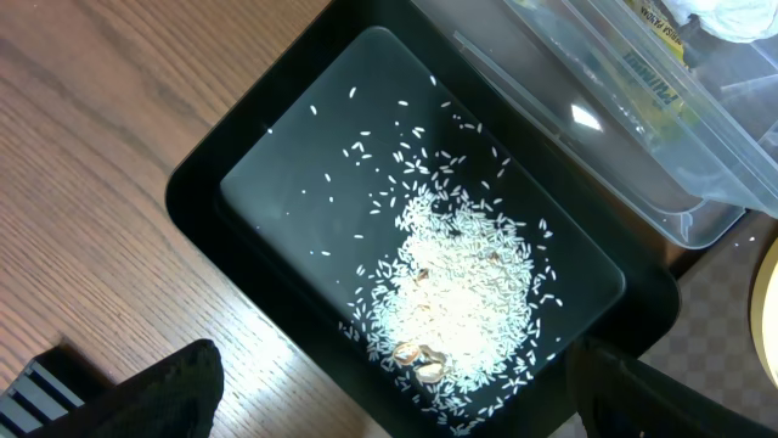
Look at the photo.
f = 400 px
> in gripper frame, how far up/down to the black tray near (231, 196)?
32 millimeters down
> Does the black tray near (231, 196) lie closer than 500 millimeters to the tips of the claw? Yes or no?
Yes
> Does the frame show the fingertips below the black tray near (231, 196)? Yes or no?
Yes
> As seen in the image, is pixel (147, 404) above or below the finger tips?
Below
